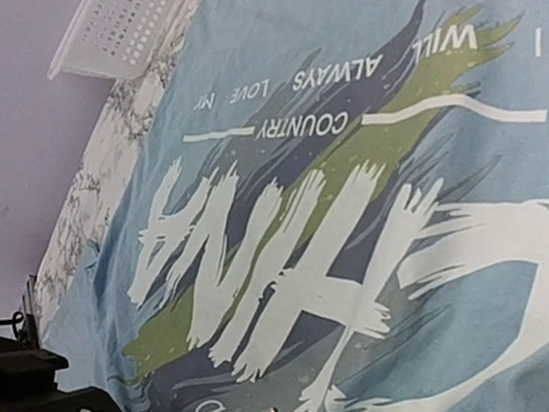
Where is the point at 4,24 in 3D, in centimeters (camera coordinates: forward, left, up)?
(61.4, 43.1, 29.3)

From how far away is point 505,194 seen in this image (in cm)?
14.4

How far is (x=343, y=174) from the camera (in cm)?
21.1

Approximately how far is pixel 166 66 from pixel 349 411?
16.93 inches

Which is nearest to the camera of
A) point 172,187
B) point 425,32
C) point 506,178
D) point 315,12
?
point 506,178

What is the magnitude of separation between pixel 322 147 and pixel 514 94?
102 mm

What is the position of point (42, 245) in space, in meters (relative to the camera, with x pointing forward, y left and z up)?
(0.741, 0.409, -0.067)

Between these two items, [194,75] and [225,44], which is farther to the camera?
[194,75]

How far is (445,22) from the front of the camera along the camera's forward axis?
18.9cm

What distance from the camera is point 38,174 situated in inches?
27.89

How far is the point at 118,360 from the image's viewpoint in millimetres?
324

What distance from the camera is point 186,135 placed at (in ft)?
1.184

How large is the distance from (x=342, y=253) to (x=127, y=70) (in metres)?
0.436

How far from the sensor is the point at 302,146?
241 millimetres

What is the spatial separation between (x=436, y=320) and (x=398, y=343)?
0.050ft

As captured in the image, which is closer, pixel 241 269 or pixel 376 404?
pixel 376 404

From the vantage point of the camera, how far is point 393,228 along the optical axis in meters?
0.167

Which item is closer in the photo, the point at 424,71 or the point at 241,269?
the point at 424,71

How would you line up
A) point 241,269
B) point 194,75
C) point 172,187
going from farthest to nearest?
point 194,75 → point 172,187 → point 241,269

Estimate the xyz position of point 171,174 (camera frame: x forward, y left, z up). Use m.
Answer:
(0.359, 0.081, 0.025)

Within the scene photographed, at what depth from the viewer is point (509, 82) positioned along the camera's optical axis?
0.506ft

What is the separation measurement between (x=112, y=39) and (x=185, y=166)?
25.4 centimetres

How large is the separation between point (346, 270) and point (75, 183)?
0.574 meters
